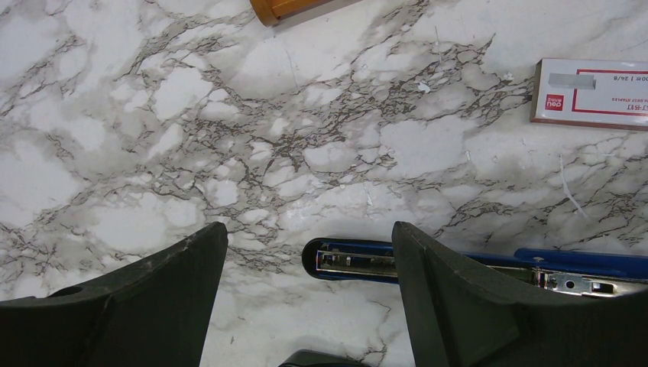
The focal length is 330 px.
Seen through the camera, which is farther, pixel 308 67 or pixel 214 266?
pixel 308 67

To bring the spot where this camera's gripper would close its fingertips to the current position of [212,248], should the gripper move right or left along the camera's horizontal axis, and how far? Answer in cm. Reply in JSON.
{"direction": "left", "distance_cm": 3.7}

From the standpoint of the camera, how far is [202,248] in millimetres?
118

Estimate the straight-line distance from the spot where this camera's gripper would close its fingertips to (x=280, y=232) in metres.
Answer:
0.111

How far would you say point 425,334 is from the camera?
0.105 m

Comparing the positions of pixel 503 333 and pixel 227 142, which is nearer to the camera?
pixel 503 333

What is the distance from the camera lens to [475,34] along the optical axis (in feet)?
0.750

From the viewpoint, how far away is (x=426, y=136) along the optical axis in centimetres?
23.3

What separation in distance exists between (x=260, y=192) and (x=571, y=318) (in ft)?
0.761

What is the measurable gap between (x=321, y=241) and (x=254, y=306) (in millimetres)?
85

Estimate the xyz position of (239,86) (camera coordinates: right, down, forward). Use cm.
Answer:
(-7.2, -8.3, 27.0)

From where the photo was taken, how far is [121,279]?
0.271 feet

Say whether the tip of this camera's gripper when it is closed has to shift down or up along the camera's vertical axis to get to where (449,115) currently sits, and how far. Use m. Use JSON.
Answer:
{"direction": "up", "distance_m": 0.069}

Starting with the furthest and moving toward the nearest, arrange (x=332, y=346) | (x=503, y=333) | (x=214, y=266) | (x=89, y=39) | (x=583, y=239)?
(x=89, y=39), (x=332, y=346), (x=583, y=239), (x=214, y=266), (x=503, y=333)

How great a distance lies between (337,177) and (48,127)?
0.952 feet

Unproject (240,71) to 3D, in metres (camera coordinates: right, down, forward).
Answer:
(-0.071, -0.095, 0.270)

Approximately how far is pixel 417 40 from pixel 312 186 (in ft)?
0.430

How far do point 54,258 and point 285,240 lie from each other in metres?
0.231

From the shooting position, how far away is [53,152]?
313 mm

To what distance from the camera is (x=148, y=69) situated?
0.292m

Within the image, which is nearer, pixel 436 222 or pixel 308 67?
pixel 436 222

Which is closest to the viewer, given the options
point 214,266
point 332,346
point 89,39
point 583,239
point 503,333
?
point 503,333

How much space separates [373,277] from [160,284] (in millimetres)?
151

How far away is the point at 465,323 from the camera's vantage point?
0.076 meters

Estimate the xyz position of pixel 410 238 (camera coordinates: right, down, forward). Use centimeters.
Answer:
(3.1, 1.9, 12.2)

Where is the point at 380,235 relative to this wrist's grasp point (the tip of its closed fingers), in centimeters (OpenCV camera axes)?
(4.6, 1.5, 8.8)

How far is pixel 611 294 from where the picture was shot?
0.593 ft
